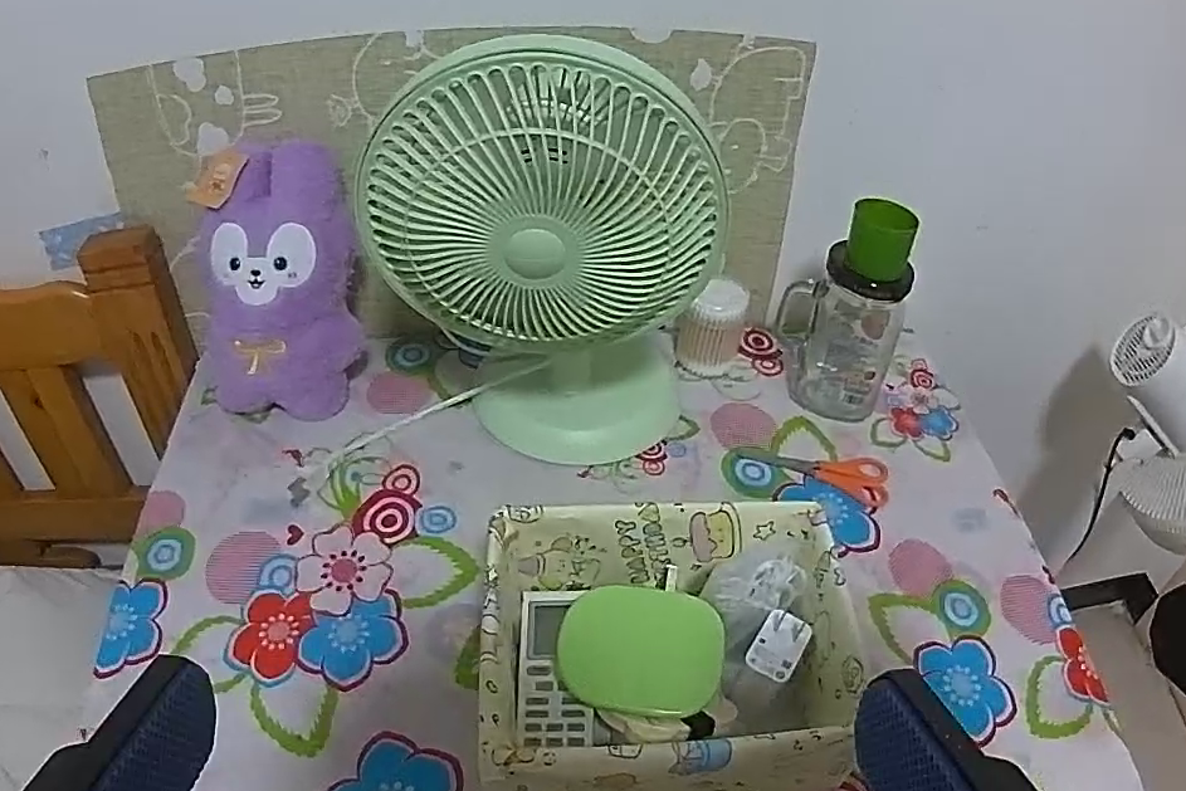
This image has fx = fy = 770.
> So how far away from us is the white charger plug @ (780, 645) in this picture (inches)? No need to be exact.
About 16 in
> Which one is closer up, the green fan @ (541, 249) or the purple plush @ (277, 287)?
The green fan
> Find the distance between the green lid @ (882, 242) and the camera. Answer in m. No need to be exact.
About 0.52 m
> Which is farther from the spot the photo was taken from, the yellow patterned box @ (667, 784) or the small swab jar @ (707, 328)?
The small swab jar
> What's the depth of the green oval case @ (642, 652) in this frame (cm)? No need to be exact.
About 41 cm
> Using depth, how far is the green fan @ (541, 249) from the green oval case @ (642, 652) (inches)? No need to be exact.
About 9 in
